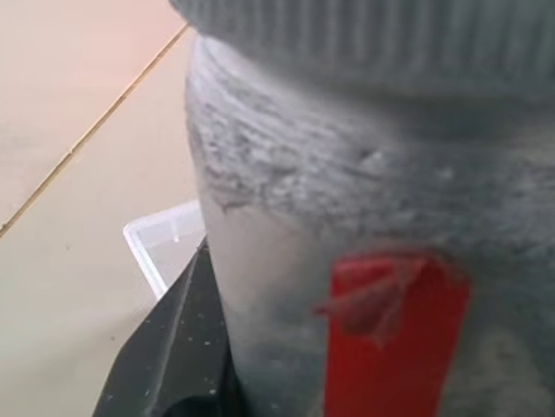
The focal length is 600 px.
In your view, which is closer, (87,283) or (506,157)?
(506,157)

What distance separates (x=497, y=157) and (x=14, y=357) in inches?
10.10

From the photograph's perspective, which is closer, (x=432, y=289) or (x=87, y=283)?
(x=432, y=289)

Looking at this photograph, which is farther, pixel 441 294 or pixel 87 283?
pixel 87 283

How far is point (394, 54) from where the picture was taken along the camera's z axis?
0.156 feet

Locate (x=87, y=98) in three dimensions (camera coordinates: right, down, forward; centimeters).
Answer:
(-14.1, -8.2, 45.3)

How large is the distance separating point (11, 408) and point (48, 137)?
0.22 m

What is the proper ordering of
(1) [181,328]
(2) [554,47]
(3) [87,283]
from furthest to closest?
1. (3) [87,283]
2. (1) [181,328]
3. (2) [554,47]

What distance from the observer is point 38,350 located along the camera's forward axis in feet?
0.86

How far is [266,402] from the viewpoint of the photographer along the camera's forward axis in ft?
0.20

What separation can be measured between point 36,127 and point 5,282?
0.16 metres

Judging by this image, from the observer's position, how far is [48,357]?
260 millimetres

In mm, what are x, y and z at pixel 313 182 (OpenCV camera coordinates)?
(4, -2, 57)

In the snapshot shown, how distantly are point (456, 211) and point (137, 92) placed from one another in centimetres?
43.1

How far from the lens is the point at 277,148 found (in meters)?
0.06

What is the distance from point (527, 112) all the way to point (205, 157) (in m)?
0.03

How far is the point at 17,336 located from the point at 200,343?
0.769 ft

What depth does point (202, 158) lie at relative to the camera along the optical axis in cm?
6.2

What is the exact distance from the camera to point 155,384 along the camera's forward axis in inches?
2.46

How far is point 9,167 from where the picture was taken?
383mm

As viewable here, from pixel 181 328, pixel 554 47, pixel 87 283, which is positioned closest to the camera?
pixel 554 47

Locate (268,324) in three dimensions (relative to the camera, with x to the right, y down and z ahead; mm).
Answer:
(-1, 11, 58)

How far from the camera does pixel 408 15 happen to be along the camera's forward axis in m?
0.04
